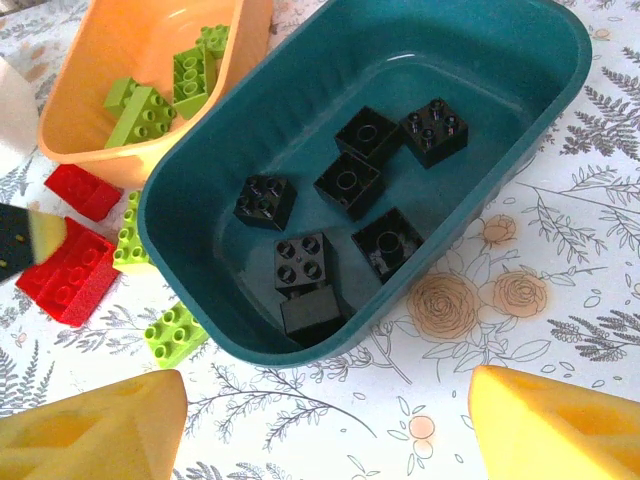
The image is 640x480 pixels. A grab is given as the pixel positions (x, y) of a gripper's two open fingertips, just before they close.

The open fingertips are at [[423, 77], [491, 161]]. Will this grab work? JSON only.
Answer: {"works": false, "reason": "off_balance"}

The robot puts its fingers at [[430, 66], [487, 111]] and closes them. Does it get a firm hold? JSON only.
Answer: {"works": false, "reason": "misses"}

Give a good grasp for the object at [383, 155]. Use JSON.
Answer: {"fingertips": [[355, 111], [408, 201]]}

